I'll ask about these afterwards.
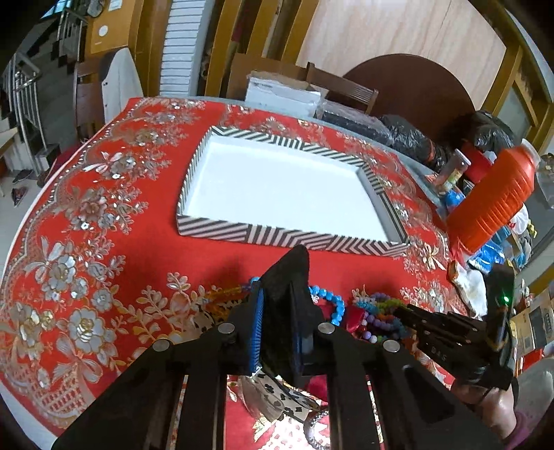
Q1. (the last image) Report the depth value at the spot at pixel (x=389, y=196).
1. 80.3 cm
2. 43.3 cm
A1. 2

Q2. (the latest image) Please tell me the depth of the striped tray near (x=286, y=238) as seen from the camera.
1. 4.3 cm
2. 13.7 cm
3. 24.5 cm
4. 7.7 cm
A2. 3

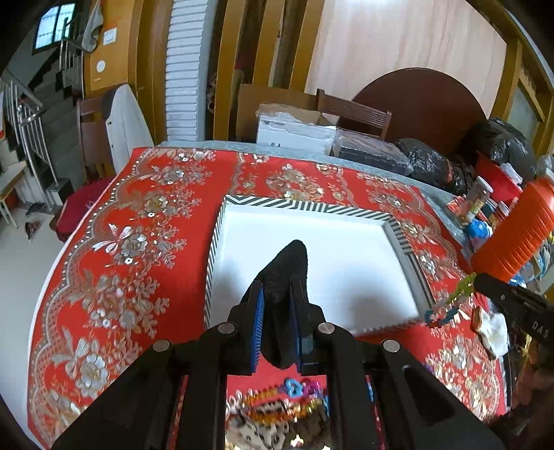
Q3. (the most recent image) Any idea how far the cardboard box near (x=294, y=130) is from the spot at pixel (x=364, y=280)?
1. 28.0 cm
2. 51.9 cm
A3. 2

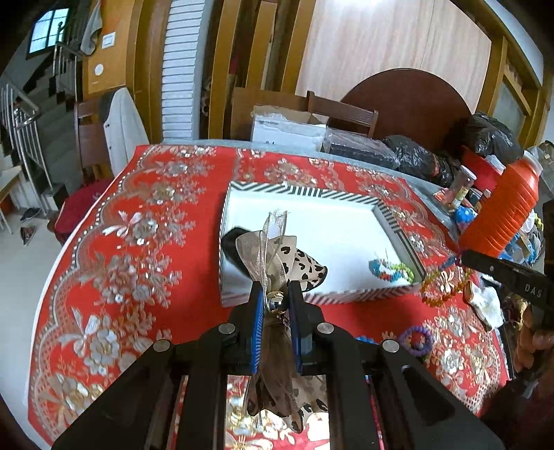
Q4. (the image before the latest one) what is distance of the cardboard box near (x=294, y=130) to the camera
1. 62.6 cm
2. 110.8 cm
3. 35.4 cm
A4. 1

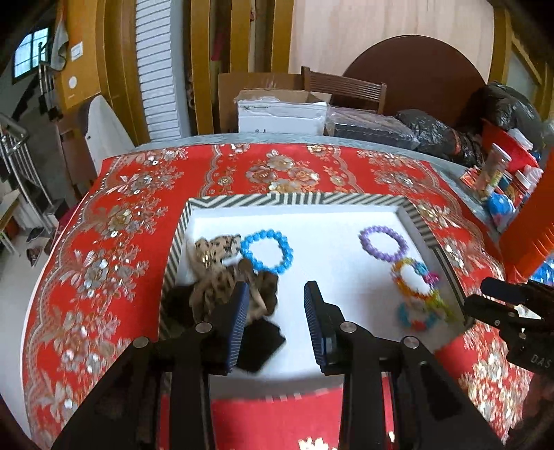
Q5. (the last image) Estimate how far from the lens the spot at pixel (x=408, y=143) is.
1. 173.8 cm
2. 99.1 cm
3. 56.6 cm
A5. 3

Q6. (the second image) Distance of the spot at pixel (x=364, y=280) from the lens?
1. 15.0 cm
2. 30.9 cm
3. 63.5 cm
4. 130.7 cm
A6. 2

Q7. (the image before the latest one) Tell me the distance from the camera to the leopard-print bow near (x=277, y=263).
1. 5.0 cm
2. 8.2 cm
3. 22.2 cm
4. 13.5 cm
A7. 4

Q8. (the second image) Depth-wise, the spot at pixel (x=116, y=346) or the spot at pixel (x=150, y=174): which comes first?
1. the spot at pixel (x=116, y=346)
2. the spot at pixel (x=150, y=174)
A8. 1

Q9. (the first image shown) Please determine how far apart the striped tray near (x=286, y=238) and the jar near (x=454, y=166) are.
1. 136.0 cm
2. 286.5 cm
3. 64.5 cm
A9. 3

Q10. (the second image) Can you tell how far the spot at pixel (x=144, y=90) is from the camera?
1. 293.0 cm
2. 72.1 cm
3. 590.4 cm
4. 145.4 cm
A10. 2

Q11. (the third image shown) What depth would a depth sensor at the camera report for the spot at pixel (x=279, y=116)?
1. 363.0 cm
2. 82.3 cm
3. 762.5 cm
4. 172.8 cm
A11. 2

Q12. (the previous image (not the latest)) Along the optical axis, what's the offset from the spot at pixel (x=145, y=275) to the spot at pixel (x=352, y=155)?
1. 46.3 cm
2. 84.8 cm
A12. 1

